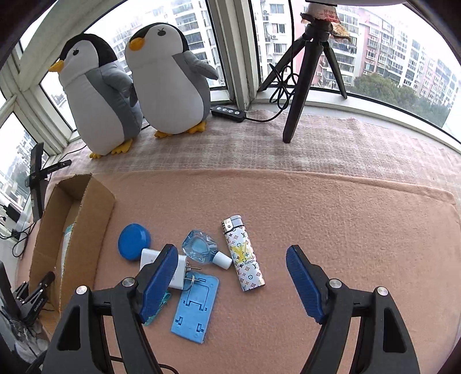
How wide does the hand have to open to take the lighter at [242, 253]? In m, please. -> 0.023
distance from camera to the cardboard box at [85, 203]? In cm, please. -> 18.1
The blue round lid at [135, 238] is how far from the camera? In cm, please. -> 19.8
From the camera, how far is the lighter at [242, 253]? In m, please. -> 0.173
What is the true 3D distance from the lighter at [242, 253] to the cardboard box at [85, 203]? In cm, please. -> 21.4
